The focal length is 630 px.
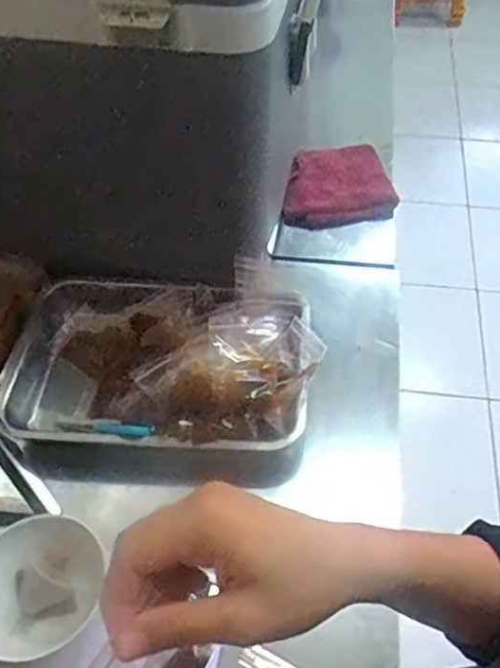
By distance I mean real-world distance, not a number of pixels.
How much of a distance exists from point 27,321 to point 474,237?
1.91 metres

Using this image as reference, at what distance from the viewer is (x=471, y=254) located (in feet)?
7.53

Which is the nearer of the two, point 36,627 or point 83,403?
point 36,627

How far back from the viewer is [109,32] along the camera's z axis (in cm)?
50.2

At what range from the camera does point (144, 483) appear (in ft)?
2.14

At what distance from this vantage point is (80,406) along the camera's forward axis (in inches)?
26.77

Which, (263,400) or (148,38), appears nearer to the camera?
(148,38)

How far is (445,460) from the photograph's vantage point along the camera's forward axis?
1.68 meters

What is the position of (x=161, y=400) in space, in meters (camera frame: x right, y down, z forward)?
(-0.087, 0.065, 0.625)

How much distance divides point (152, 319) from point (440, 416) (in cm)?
117.2

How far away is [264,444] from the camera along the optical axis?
607mm

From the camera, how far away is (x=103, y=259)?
2.422ft

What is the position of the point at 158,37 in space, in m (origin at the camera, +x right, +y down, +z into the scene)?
(-0.072, -0.235, 0.499)

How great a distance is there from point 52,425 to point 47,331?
0.394ft

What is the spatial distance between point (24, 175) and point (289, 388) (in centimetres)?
36.4

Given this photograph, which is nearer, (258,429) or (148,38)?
(148,38)

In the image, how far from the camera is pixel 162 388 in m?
0.63

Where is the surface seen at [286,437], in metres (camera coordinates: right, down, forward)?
(0.035, 0.100, 0.606)

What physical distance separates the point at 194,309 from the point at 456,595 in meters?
0.44

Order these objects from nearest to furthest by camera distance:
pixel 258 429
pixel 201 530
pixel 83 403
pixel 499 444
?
pixel 201 530 < pixel 258 429 < pixel 83 403 < pixel 499 444

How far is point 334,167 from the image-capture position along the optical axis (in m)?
0.89

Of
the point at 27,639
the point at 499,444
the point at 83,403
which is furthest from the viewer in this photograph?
the point at 499,444
